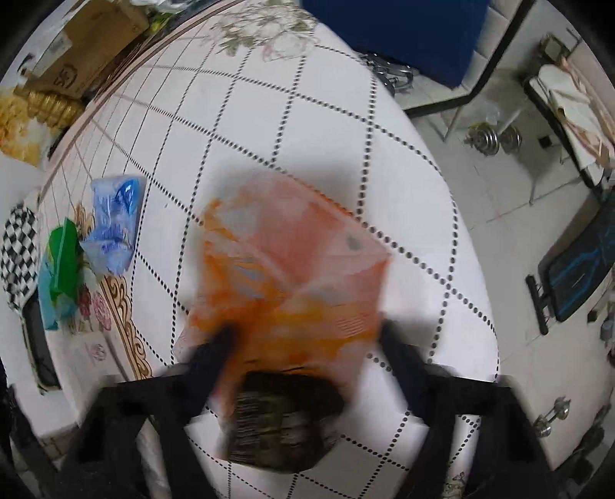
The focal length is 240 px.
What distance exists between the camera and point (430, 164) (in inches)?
4.70

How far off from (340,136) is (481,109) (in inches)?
38.92

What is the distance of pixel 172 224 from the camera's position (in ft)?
0.514

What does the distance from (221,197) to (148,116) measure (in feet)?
0.518

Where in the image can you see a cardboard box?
[80,42]

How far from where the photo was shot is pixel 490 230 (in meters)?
0.758

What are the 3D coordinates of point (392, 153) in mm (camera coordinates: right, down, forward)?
(53, -64, 125)

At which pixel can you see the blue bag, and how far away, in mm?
(113, 227), 155 mm

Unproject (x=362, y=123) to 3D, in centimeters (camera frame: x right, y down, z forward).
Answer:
(3.7, -8.8, 12.9)

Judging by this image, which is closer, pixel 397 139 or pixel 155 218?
pixel 397 139

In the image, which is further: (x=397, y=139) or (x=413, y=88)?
(x=413, y=88)

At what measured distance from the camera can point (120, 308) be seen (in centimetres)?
17.0

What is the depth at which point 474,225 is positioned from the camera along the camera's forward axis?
2.549 feet

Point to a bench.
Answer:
(580, 272)

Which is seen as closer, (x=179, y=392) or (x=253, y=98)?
(x=179, y=392)

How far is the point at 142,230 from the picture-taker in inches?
6.50

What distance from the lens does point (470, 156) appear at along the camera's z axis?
777 millimetres

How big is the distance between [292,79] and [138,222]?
17.1 centimetres

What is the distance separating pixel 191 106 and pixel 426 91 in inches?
21.16

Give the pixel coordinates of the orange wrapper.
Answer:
(291, 276)

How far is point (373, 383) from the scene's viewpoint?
123 millimetres

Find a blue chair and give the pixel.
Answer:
(404, 34)
